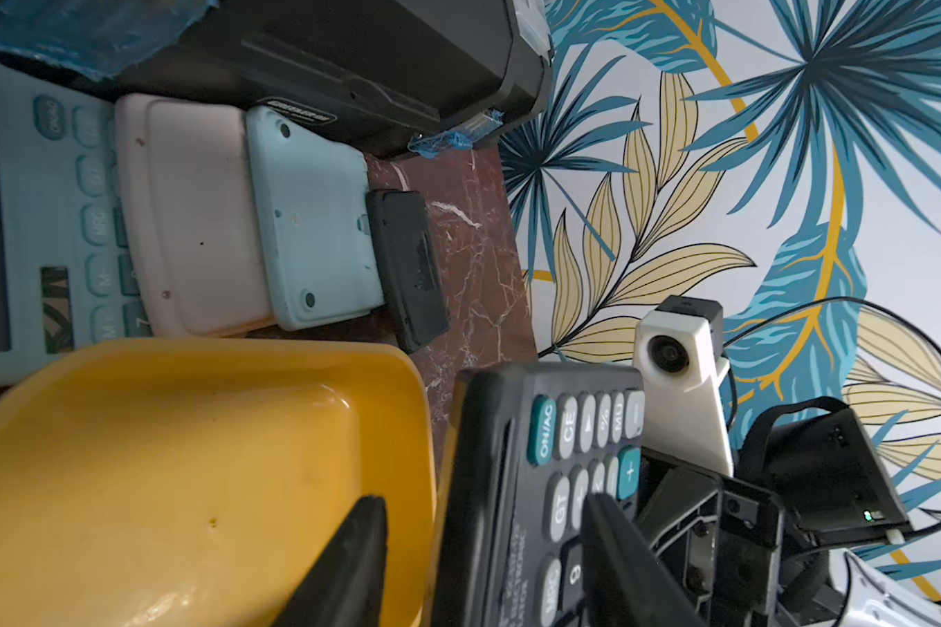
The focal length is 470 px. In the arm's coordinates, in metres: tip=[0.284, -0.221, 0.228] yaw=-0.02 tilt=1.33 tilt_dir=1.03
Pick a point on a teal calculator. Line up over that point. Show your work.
Teal calculator: at (21, 284)
Spot straight below the gripper: (481, 512)
Gap right in the image ~ -0.031 m
Gap up in the image ~ 0.076 m
Image right, in the arm's axes = (cos(yaw), sin(yaw)) = (cos(-0.02), sin(-0.02)) = (1.000, -0.020)
Image up, in the arm's axes = (-sin(yaw), cos(yaw)) = (0.020, 1.000)
Move = gap right * image right + gap up * image up = -0.031 * (1.000, -0.020) + 0.076 * (0.020, 1.000) = (-0.029, 0.077) m
Goal = tip + move = (0.284, -0.221) + (-0.029, 0.077) = (0.255, -0.144) m
Length of the move = sqrt((-0.029)**2 + 0.077**2) = 0.082 m
Lined up to begin with (within 0.02 m)? 0.082 >= 0.02, so no
